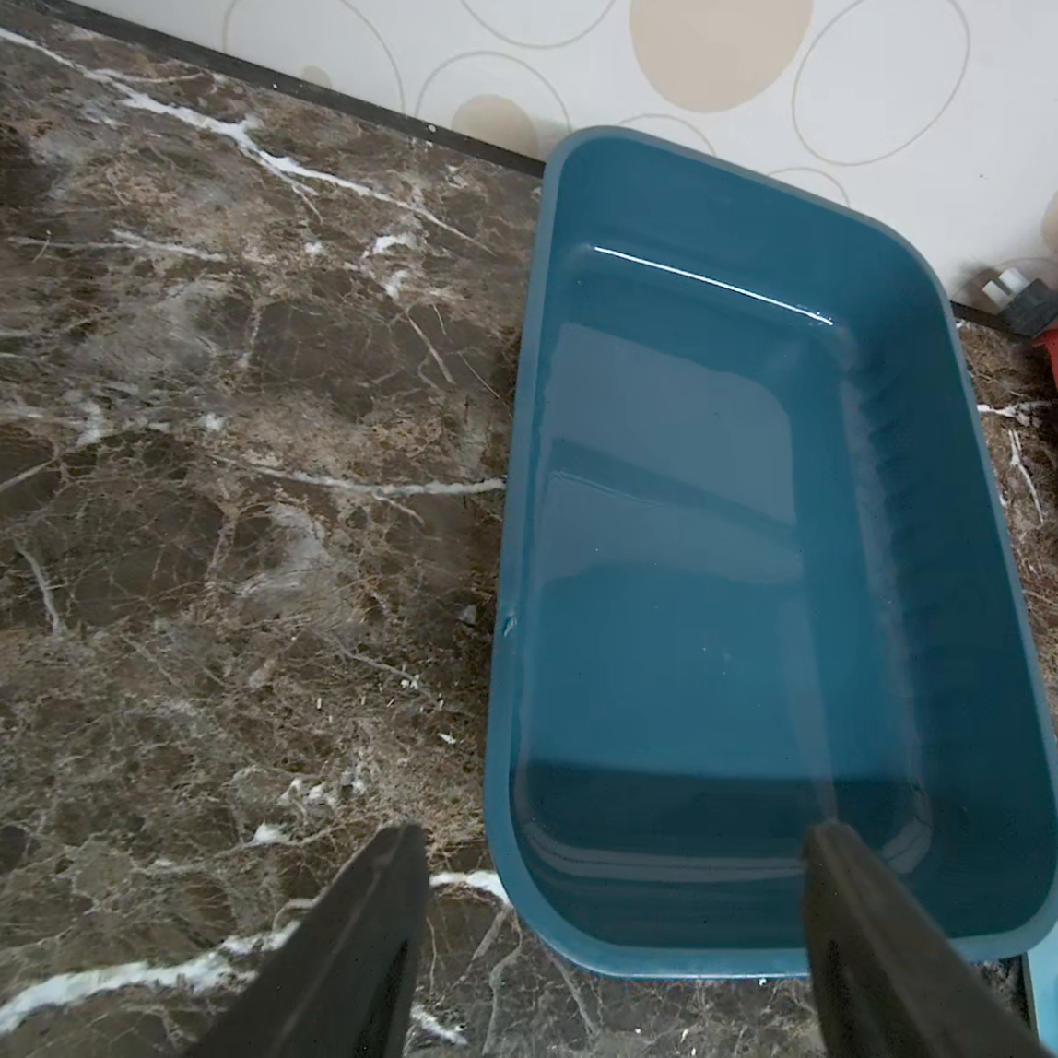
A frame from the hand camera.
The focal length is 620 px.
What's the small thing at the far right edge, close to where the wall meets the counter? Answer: A dark plug-like object with pale prongs
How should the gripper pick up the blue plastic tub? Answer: Pinch one of its side walls at the rim and lift slowly so it doesn't tip.
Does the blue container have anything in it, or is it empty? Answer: Empty
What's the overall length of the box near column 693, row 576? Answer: It's 356 millimetres long.
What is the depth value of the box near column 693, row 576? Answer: Estimated at 321 millimetres.
